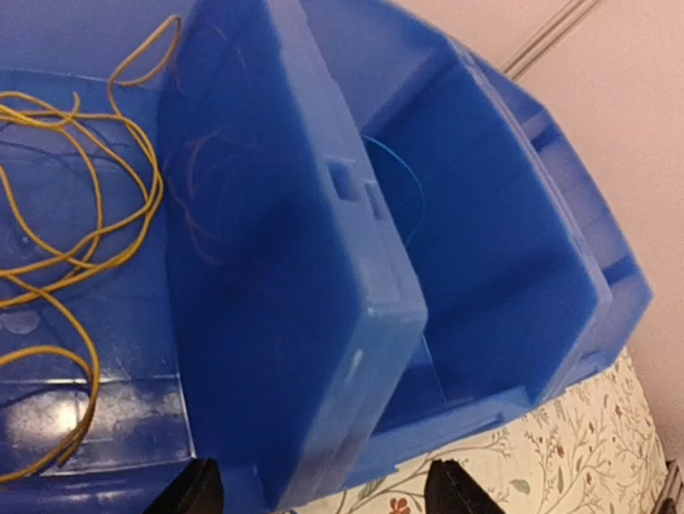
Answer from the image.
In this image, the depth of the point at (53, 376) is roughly 12.5 centimetres.
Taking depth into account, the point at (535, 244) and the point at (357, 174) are 14.5 centimetres apart.
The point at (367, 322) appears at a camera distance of 8.0 centimetres.
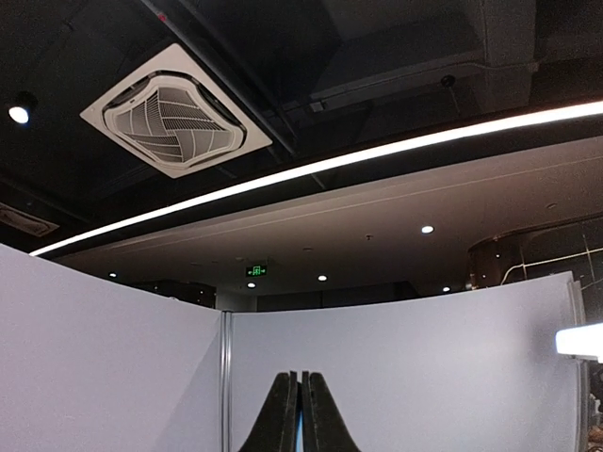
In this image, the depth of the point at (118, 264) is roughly 424.1 centimetres.
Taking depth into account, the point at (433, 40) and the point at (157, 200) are 274.7 centimetres apart.
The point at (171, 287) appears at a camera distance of 483.1 centimetres.
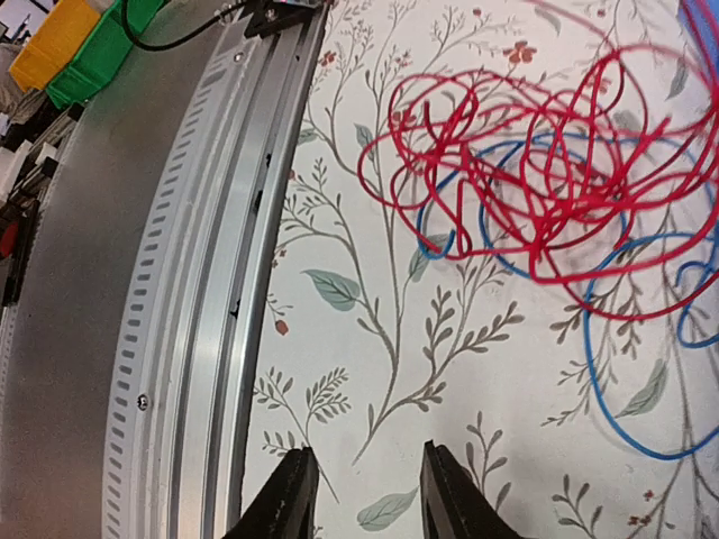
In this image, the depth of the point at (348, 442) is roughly 14.6 centimetres.
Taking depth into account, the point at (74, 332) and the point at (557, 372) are 35.8 centimetres apart.
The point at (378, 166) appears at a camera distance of 18.6 centimetres.
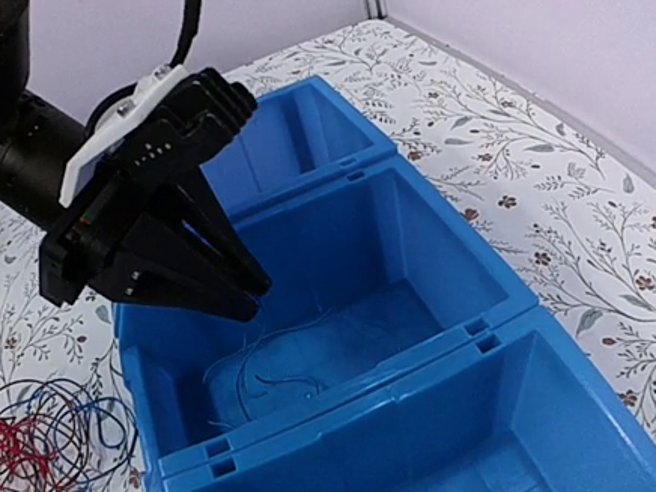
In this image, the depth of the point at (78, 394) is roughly 38.9 centimetres.
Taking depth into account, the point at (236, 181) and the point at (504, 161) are 26.6 centimetres apart.
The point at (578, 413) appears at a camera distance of 21.4 centimetres.
